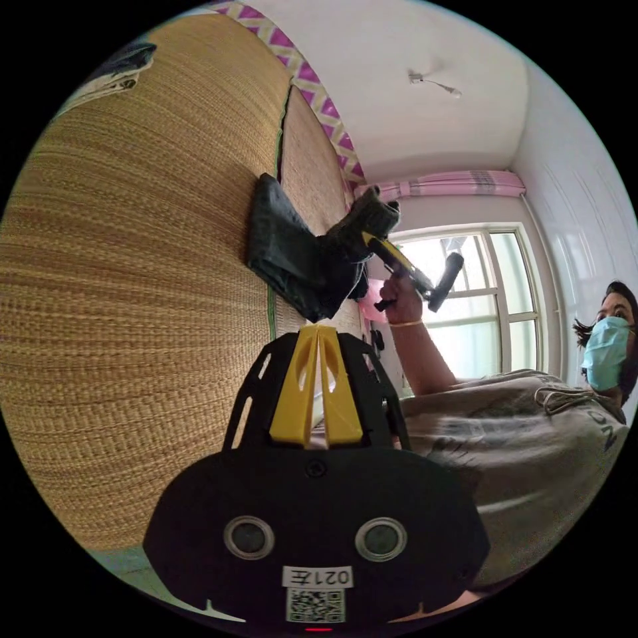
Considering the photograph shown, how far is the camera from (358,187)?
5.874ft

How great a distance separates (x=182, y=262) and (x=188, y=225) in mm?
57

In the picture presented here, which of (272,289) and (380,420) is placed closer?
(380,420)

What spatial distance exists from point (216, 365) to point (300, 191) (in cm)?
65.8

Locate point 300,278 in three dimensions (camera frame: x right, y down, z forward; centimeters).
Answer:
(-5.2, -11.5, 44.8)

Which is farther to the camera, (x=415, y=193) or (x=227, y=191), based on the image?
(x=415, y=193)

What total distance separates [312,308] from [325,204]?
0.64 metres

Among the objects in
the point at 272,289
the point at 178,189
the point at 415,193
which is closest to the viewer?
the point at 178,189

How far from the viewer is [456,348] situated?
1605mm

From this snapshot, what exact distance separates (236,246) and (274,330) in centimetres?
18.5

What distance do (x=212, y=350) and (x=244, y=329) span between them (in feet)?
0.25

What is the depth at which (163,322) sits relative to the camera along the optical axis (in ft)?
0.58

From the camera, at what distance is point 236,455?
0.05 meters

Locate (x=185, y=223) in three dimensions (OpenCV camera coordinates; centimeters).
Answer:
(-19.0, -14.2, 19.7)

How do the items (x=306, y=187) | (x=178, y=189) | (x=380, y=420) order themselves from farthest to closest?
1. (x=306, y=187)
2. (x=178, y=189)
3. (x=380, y=420)

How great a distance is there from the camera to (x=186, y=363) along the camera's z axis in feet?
0.66

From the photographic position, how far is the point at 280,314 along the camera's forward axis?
41.9 centimetres

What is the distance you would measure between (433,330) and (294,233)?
1770 millimetres

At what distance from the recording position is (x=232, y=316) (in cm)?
28.3

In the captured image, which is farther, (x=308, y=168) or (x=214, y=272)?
(x=308, y=168)

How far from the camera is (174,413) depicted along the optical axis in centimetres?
17.3

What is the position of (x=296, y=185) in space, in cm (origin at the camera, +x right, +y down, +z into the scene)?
(-9.0, -49.9, 56.0)

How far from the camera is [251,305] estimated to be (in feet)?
1.08
